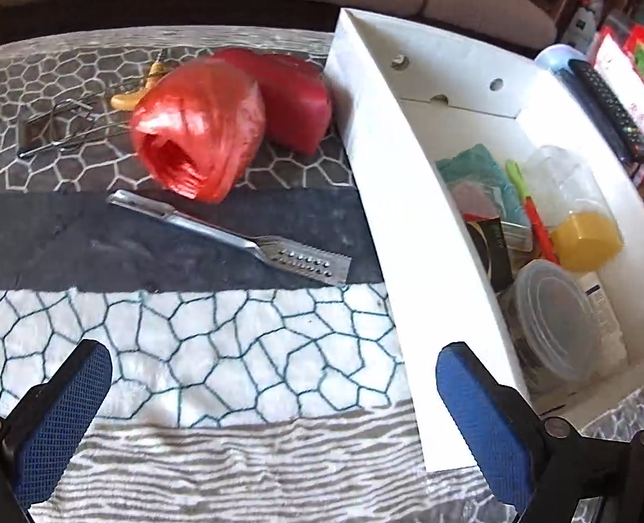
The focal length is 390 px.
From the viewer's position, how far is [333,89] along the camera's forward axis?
0.37 meters

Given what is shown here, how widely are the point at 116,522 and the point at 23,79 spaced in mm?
456

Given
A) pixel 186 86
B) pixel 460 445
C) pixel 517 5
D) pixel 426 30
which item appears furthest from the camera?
pixel 517 5

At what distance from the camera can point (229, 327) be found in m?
0.25

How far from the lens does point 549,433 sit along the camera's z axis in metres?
0.07

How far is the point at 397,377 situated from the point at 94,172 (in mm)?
292

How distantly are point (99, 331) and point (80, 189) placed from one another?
12.7 centimetres

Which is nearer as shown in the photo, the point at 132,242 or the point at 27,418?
the point at 27,418

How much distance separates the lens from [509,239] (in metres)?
0.29

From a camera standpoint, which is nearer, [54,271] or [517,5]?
[54,271]

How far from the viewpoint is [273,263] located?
0.28m

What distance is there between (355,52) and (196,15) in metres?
0.72

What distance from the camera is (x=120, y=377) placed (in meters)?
0.21

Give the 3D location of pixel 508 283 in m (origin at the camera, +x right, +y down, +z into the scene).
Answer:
(0.134, 0.017, 0.255)

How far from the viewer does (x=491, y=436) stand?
79 mm

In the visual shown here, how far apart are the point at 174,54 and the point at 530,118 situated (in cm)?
48.0

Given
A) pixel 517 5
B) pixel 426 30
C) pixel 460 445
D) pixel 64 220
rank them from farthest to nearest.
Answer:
1. pixel 517 5
2. pixel 426 30
3. pixel 64 220
4. pixel 460 445

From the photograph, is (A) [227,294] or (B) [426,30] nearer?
(A) [227,294]

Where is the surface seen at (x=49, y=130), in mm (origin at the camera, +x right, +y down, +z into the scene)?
(-259, -124, 290)

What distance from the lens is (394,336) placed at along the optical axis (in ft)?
0.92

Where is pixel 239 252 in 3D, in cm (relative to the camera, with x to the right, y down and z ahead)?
(-6.0, -0.7, 28.2)

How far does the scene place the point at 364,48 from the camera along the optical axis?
0.940 ft

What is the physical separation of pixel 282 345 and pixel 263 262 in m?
0.07
